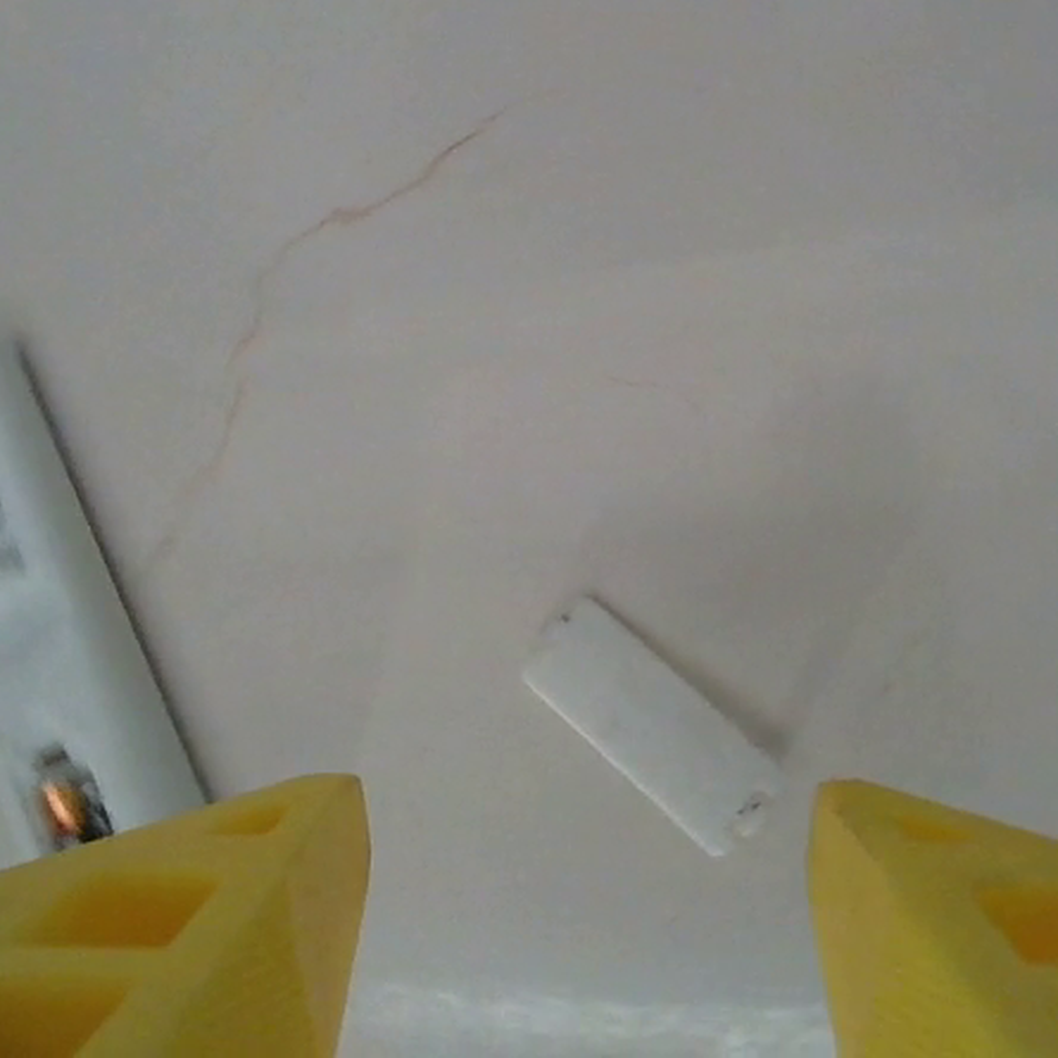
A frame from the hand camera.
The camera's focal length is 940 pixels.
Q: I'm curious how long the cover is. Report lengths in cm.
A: 6.3 centimetres.
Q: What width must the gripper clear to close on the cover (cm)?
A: 2.6 centimetres.
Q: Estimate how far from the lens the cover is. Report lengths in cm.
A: 20.9 centimetres.
